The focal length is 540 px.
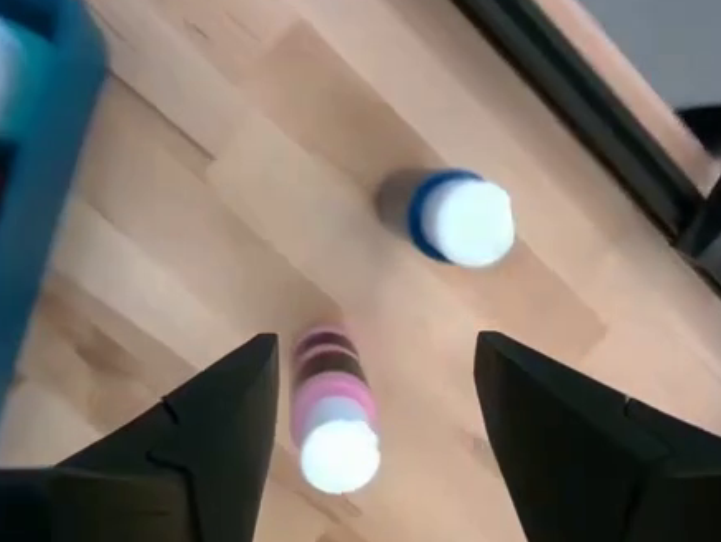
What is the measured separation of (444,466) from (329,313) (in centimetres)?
10.8

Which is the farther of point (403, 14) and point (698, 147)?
point (698, 147)

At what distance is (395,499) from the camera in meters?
0.29

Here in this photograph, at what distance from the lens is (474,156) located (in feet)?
0.87

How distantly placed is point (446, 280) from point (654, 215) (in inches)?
4.32

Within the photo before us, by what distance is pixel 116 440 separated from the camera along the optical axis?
6.3 cm

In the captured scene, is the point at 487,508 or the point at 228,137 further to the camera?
the point at 487,508

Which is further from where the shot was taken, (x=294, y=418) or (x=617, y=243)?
(x=617, y=243)

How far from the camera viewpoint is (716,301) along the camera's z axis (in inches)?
11.52

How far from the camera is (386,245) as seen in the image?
26.8cm

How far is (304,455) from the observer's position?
6.99 inches

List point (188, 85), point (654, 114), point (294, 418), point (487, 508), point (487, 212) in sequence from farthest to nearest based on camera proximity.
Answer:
point (487, 508) → point (654, 114) → point (188, 85) → point (294, 418) → point (487, 212)

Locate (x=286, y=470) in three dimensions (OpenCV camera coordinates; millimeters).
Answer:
(-40, 106, 285)

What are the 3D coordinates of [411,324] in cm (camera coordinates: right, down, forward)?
(2.6, 2.7, 27.7)

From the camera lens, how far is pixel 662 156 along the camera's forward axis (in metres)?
0.25

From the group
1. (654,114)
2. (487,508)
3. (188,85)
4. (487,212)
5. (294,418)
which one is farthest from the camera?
(487,508)

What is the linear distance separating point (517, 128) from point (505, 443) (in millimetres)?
203

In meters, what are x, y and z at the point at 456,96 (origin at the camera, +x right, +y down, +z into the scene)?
(0.046, -0.083, 0.257)

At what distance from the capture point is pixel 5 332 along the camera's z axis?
0.23 metres

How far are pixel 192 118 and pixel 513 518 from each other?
0.27 meters

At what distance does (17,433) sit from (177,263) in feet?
0.40

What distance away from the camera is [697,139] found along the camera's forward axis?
27.6 centimetres

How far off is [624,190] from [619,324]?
7.0 centimetres
